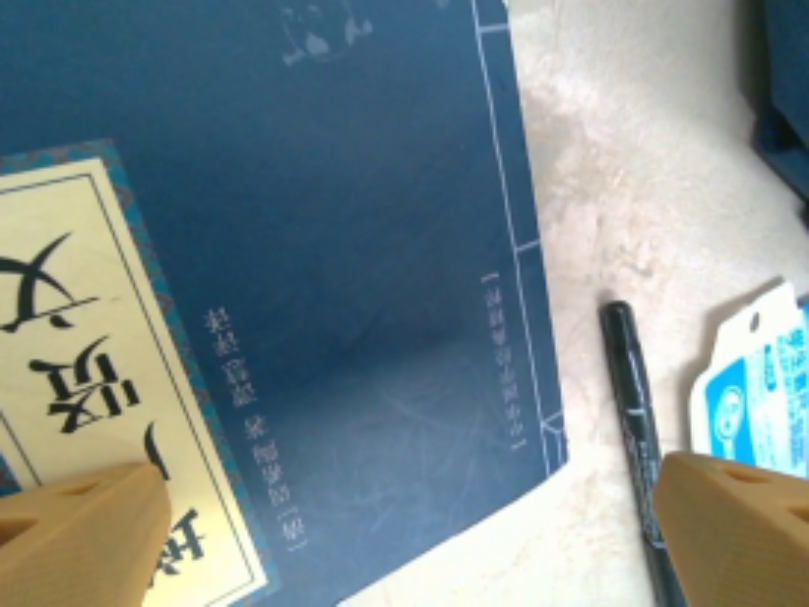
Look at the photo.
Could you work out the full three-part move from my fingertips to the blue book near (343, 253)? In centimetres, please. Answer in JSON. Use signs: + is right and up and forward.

{"right_cm": -1, "up_cm": 4, "forward_cm": 2}

